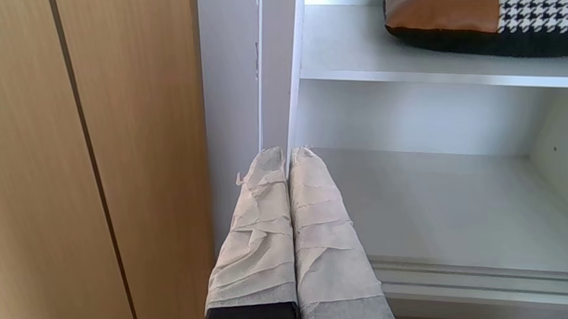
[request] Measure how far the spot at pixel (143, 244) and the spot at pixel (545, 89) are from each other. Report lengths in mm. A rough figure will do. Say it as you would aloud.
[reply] One thousand one hundred fifty-seven millimetres.
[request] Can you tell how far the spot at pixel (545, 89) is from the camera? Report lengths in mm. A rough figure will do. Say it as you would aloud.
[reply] One thousand two hundred forty-six millimetres.
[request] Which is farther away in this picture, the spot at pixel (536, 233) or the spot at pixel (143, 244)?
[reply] The spot at pixel (536, 233).
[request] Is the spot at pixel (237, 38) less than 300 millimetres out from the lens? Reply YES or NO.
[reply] NO.
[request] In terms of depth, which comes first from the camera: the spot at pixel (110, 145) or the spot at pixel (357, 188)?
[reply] The spot at pixel (110, 145).
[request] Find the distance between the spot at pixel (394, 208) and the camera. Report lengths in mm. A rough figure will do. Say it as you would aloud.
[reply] One thousand two hundred five millimetres.
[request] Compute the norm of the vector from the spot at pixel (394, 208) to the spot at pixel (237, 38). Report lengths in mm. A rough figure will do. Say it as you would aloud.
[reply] Seven hundred forty-eight millimetres.
